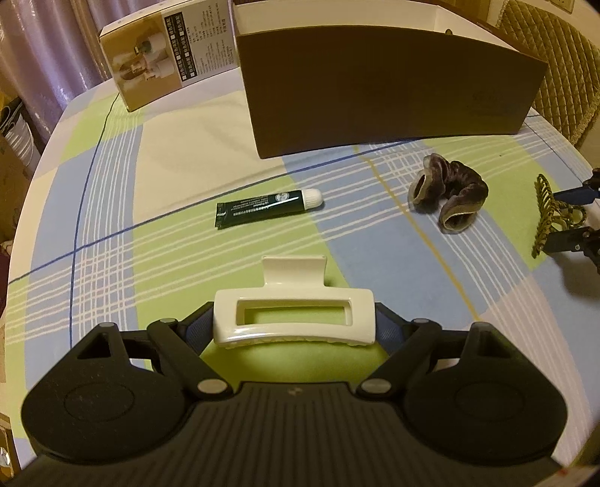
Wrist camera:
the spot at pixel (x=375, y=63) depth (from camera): 17.8 cm
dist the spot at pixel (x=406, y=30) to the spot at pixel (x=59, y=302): 36.1 cm
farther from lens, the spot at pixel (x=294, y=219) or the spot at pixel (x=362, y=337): the spot at pixel (x=294, y=219)
